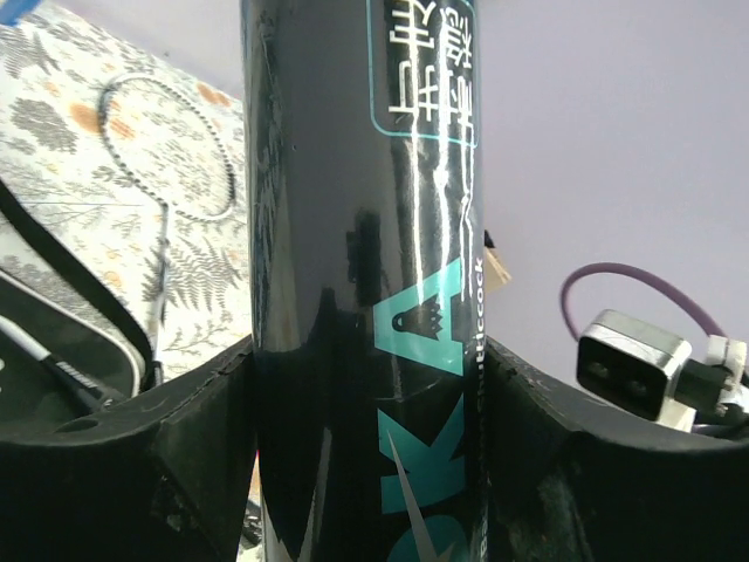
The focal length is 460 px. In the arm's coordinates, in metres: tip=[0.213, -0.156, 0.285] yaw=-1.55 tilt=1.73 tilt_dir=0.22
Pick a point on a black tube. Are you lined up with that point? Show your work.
Black tube: pixel (368, 228)
Going straight down, the gripper lands: left of the picture
Error right in the picture ≈ -0.043 m, ignoring height (the point only appears right of the landing spot because of the viewpoint)
Error up in the picture ≈ -0.023 m
Picture right, in the arm's axes = (cos(yaw), sin(yaw)) = (cos(-1.55), sin(-1.55)) = (0.021, -1.000)
Picture up, in the arm's axes = (-sin(yaw), cos(yaw)) = (1.000, 0.021)
Move = error right · picture right + error up · picture up = -0.043 · (0.021, -1.000) + (-0.023) · (1.000, 0.021) = (-0.024, 0.043) m
New position = tip + move = (0.213, -0.156) + (-0.024, 0.043) = (0.189, -0.113) m
Length of the move = √((-0.024)² + 0.043²) = 0.049 m
Lined up (within 0.02 m)? 0.049 ≥ 0.02, so no
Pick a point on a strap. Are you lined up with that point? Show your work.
Strap: pixel (38, 237)
Going straight down, the gripper lands: left of the picture
Error right in the picture ≈ -0.105 m, ignoring height (the point only appears right of the landing spot because of the viewpoint)
Error up in the picture ≈ 0.212 m
Picture right, in the arm's axes = (cos(yaw), sin(yaw)) = (cos(-1.55), sin(-1.55)) = (0.021, -1.000)
Picture up, in the arm's axes = (-sin(yaw), cos(yaw)) = (1.000, 0.021)
Move = error right · picture right + error up · picture up = -0.105 · (0.021, -1.000) + 0.212 · (1.000, 0.021) = (0.210, 0.109) m
New position = tip + move = (0.213, -0.156) + (0.210, 0.109) = (0.423, -0.047) m
Length of the move = √(0.210² + 0.109²) = 0.237 m
Lined up (within 0.02 m)? 0.237 ≥ 0.02, so no
